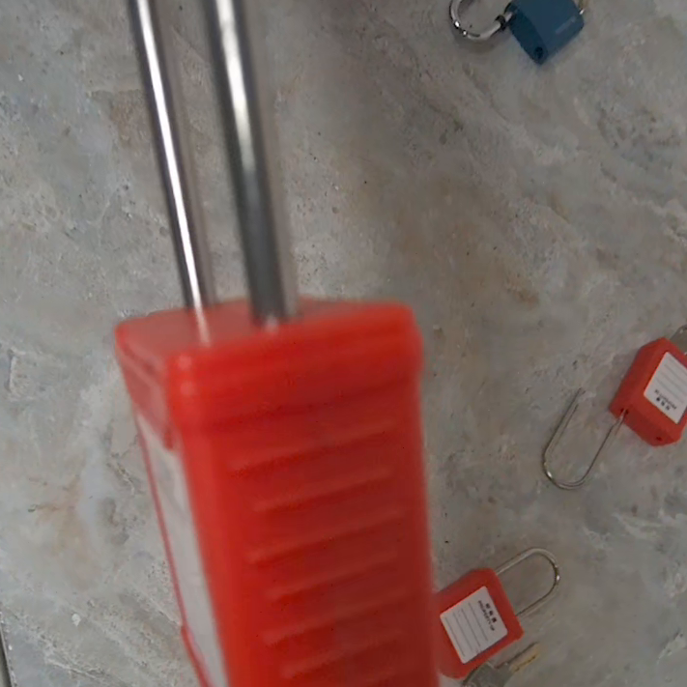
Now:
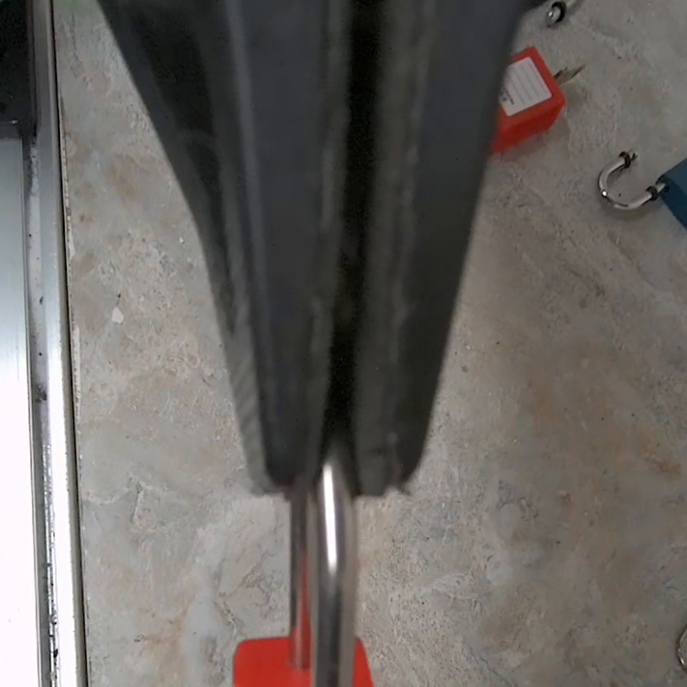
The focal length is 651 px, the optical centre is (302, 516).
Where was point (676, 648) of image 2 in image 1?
[542, 462]
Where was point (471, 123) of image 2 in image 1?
moved
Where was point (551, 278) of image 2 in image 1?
[412, 115]
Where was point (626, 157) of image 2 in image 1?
out of view
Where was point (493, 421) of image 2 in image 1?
[367, 263]
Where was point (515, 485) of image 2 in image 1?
hidden
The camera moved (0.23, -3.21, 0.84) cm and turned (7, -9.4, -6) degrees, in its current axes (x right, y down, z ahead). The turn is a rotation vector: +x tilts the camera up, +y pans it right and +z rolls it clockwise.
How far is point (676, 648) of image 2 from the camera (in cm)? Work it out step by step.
Match in image 1: (542, 462)
Lens distortion: small, but non-square pixels can throw off triangulation
Depth by eye ≈ 34.5 cm
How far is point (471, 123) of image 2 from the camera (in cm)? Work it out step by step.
Match in image 1: it moved, so can't triangulate
Depth by eye ≈ 4.8 cm
